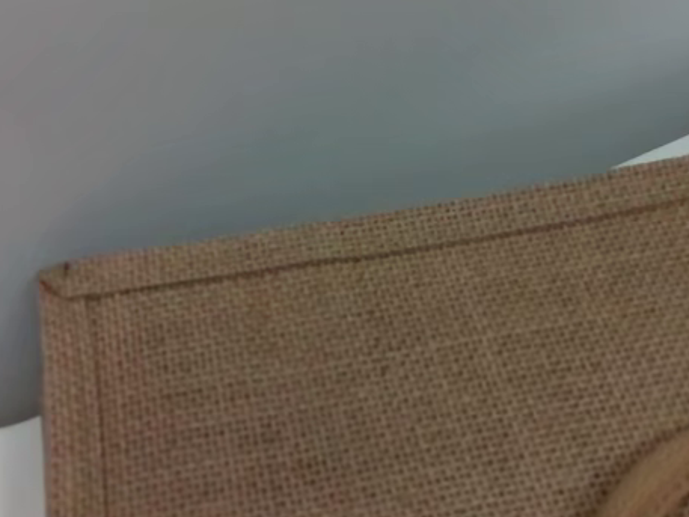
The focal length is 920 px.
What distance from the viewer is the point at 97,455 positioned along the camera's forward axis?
0.760 feet

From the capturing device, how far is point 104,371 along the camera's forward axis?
24.6 centimetres

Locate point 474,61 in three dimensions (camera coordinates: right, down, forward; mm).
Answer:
(39, -59, 278)

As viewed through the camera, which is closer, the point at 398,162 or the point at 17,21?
the point at 17,21

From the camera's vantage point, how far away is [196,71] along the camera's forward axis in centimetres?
24.4

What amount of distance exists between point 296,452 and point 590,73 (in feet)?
0.516

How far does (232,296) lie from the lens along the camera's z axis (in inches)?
10.16

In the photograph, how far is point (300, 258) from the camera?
262 mm

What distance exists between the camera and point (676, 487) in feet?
0.743

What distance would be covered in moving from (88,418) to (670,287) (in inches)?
6.49

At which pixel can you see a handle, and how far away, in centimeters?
[644, 492], 22.4 centimeters

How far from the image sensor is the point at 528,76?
291 mm

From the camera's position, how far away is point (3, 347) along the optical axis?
27.8 centimetres

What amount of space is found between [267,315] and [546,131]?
12.0 centimetres

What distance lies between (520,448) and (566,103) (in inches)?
4.91

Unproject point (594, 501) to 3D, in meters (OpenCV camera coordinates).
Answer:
(0.062, 0.060, 0.227)
